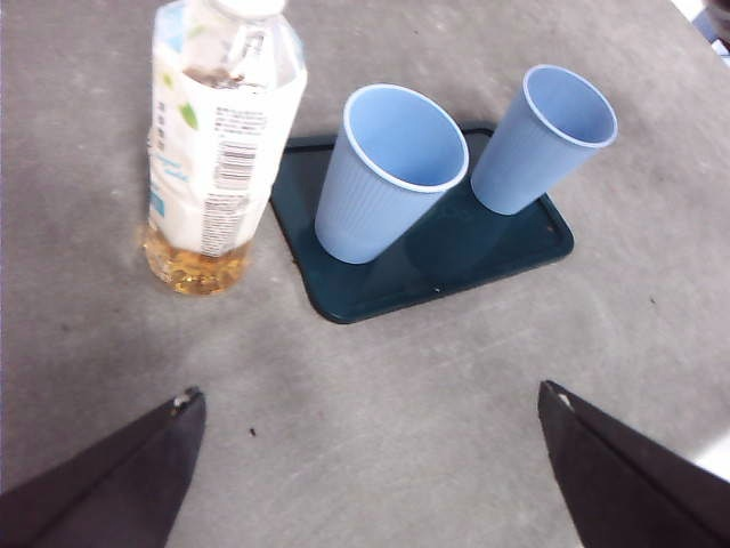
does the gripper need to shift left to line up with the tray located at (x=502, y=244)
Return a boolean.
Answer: false
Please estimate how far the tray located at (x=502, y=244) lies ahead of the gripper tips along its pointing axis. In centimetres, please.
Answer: 32.6 centimetres
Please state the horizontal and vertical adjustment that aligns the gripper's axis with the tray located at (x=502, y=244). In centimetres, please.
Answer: right 11.1 centimetres and down 6.2 centimetres
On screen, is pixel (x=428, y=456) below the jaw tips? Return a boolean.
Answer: true
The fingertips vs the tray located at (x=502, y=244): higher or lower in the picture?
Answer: lower
